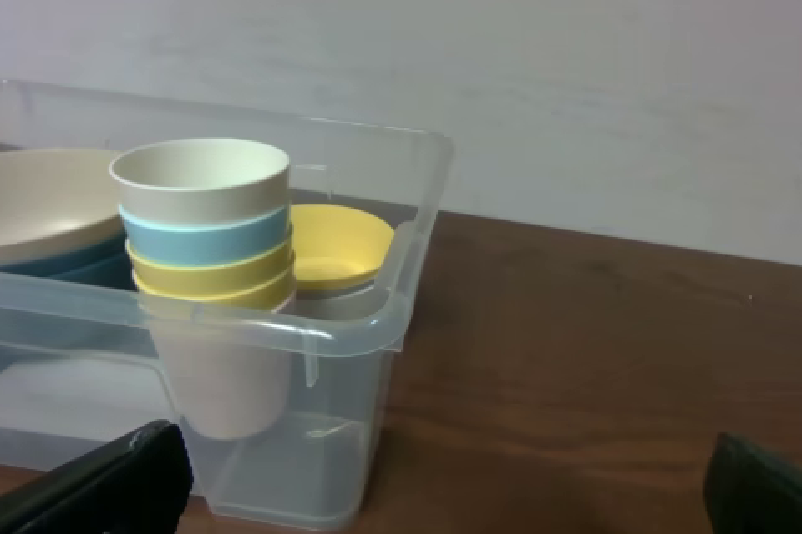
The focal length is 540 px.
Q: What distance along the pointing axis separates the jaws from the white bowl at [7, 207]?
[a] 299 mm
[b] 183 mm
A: [a]
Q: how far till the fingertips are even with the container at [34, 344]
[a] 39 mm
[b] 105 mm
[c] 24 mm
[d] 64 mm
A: [b]
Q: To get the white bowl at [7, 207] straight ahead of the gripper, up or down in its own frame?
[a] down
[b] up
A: [a]
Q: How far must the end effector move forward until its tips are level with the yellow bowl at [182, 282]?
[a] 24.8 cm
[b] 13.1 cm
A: [b]
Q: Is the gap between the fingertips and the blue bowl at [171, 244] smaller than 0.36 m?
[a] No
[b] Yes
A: [b]
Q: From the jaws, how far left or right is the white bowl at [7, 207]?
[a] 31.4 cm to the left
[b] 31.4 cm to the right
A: [a]
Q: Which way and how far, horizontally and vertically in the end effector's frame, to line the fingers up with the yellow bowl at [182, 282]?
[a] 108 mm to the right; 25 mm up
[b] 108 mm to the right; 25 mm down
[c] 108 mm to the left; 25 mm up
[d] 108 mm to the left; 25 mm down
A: [d]
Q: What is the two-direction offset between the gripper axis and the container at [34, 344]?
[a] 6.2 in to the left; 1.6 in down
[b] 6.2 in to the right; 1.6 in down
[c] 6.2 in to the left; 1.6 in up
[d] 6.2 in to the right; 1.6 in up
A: [a]
